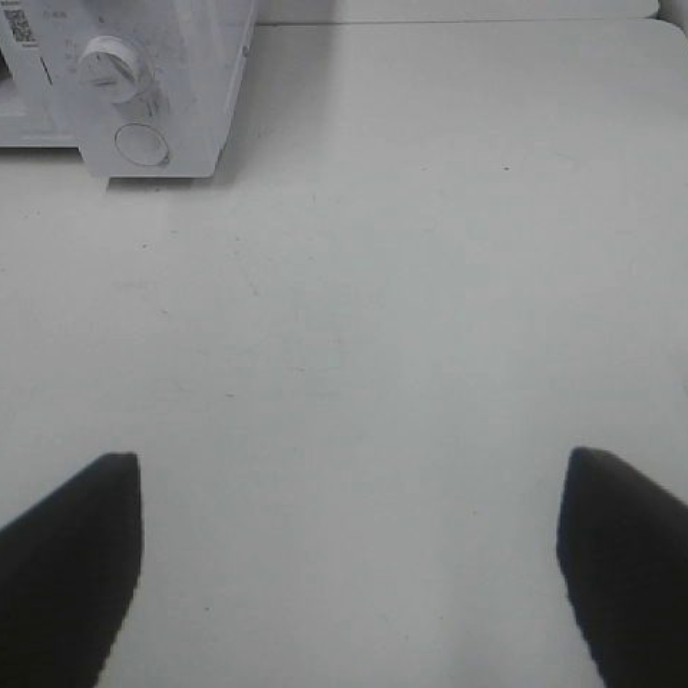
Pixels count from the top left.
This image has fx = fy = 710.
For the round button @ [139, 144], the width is 1.4 inches.
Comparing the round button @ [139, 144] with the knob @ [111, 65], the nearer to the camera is the knob.
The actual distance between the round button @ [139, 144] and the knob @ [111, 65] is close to 2.9 inches.
